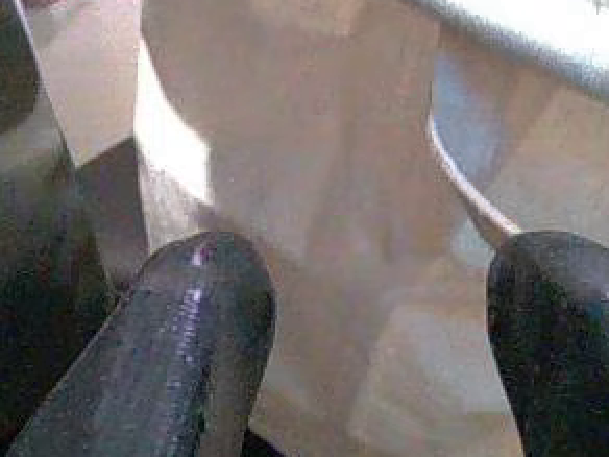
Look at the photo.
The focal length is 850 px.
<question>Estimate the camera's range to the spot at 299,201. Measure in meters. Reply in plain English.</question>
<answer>Around 0.28 metres.</answer>
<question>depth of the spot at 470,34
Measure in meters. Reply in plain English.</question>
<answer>0.16 metres, roughly.</answer>
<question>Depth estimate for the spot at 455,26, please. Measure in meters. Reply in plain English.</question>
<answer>Around 0.16 metres.</answer>
